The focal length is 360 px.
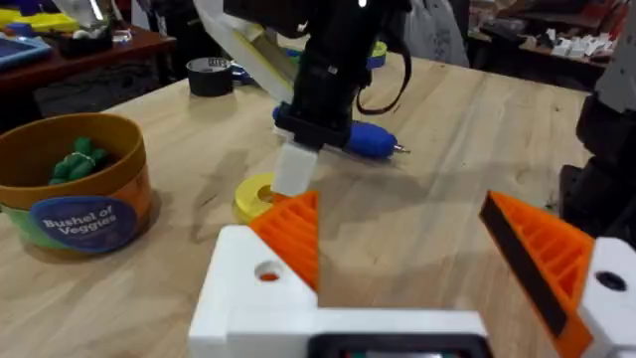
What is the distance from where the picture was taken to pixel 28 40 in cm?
113.0

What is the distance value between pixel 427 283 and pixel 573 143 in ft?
1.427

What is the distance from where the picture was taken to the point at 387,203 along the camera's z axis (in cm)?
45.1

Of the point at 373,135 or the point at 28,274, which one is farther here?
the point at 373,135

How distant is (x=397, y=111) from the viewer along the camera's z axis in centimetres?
67.0

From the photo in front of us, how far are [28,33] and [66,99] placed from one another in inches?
69.16

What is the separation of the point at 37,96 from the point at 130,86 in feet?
2.111

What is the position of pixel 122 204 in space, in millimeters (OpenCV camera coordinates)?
(-182, 20, 341)

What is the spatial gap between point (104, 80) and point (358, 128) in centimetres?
323.3

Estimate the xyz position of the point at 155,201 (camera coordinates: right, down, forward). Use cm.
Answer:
(-19.2, 2.2, 43.5)

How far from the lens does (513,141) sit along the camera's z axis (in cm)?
59.6

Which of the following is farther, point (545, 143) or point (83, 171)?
point (545, 143)

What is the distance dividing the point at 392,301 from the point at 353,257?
62 millimetres

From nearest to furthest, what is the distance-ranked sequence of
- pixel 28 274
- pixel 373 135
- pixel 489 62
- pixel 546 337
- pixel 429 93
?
1. pixel 546 337
2. pixel 28 274
3. pixel 373 135
4. pixel 429 93
5. pixel 489 62

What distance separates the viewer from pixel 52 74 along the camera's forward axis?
3.478 ft

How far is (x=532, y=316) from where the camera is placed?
12.89 inches

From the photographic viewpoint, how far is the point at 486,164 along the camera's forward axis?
0.535m

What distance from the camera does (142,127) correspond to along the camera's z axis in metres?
0.579

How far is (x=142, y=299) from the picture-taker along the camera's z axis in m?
0.324

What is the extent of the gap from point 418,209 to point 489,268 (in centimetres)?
10.5

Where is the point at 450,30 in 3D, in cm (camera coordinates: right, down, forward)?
(50.0, -56.2, 133.7)

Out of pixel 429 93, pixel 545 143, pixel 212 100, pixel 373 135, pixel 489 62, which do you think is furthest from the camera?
pixel 489 62

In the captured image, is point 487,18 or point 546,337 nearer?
point 546,337
